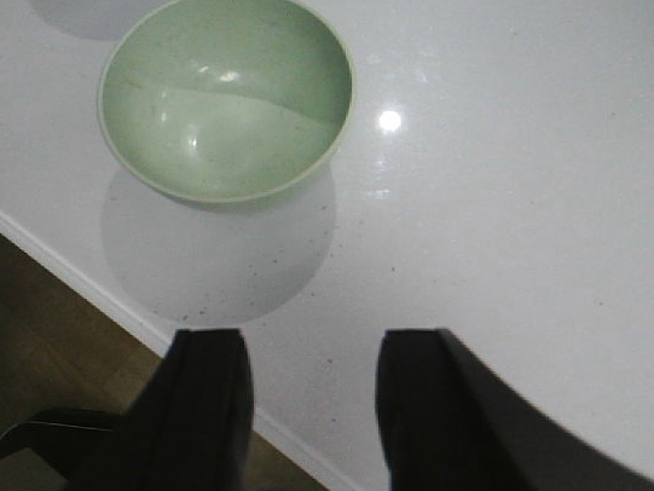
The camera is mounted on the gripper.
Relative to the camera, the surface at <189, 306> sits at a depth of 13 in.
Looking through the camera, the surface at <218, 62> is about 14 in away.
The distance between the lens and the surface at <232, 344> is 4 in.
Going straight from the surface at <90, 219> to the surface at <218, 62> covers 5 in.
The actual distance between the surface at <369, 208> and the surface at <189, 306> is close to 5 in.
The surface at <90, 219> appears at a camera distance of 13 in.
